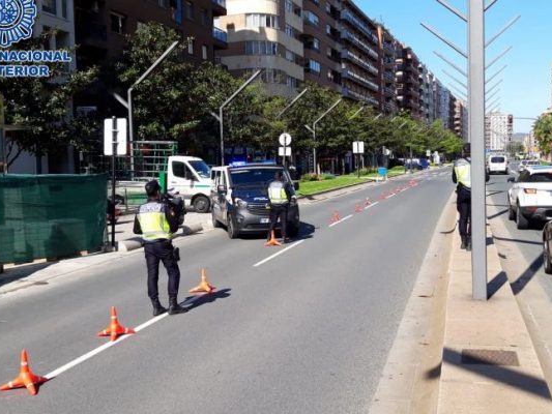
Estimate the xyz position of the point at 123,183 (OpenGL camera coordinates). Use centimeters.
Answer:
(-620, 95, -2661)

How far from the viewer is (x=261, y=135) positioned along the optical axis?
47.3 metres

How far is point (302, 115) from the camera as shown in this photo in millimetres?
52820

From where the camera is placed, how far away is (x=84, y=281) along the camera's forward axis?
38.8 feet

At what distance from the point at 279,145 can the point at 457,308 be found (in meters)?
42.3

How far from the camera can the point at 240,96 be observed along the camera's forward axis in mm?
44313

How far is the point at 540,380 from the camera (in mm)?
5149

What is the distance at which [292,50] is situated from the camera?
7604 centimetres

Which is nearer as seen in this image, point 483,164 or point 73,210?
point 483,164

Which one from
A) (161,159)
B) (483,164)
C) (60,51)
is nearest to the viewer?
(483,164)

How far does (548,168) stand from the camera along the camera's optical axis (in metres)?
17.6

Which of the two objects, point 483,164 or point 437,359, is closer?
point 437,359

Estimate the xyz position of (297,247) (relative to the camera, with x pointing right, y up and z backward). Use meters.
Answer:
(0.50, -0.95, -15.17)

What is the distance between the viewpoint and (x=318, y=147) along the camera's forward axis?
60.5m

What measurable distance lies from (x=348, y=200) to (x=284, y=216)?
55.0 ft

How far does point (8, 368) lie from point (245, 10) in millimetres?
66848

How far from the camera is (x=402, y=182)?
5272 centimetres

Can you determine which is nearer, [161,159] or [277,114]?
[161,159]

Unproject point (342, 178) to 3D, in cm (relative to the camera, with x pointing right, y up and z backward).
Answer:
(599, 258, -5938)

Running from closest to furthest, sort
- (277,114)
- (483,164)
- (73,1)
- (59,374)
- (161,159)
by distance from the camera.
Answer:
1. (59,374)
2. (483,164)
3. (161,159)
4. (73,1)
5. (277,114)

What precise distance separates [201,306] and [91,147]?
2062cm

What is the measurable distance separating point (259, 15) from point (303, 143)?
23466mm

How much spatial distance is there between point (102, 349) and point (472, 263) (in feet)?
14.9
